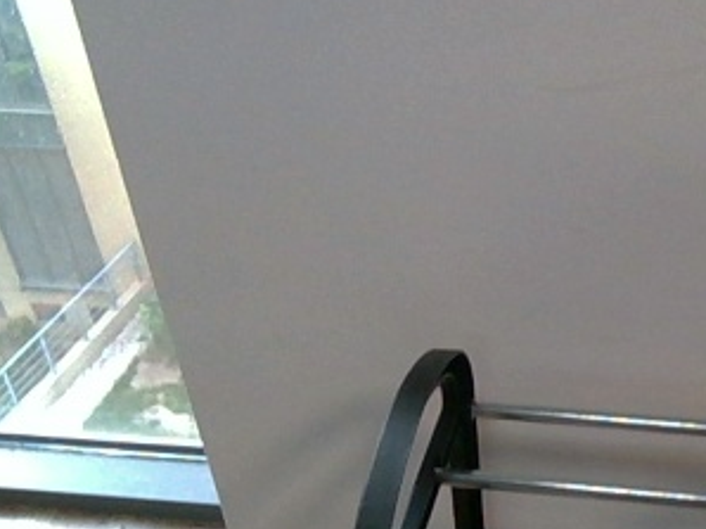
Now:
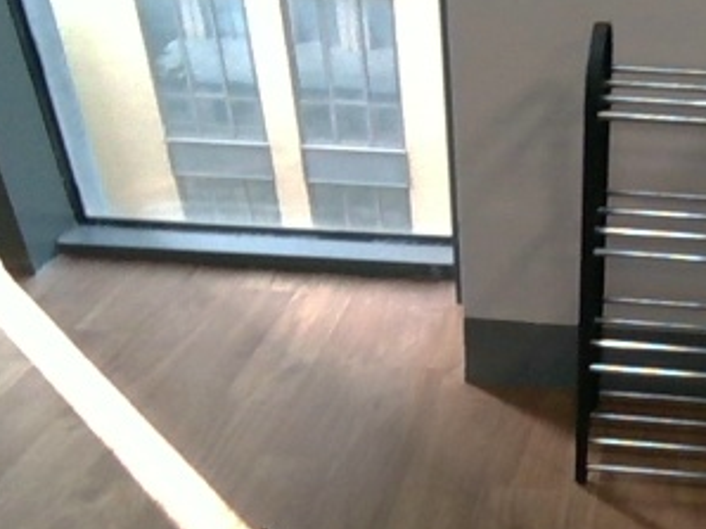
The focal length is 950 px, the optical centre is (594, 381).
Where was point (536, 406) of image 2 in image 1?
hidden
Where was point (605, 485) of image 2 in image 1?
out of view
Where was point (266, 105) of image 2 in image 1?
hidden
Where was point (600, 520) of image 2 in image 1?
out of view
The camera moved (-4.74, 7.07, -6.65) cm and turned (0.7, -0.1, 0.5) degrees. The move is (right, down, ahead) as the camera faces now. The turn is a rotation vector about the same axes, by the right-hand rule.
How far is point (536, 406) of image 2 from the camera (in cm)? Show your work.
Match in image 1: hidden, so can't triangulate
Estimated depth ≈ 132.8 cm
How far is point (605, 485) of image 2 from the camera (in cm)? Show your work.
Match in image 1: out of view, so can't triangulate
Estimated depth ≈ 118.8 cm
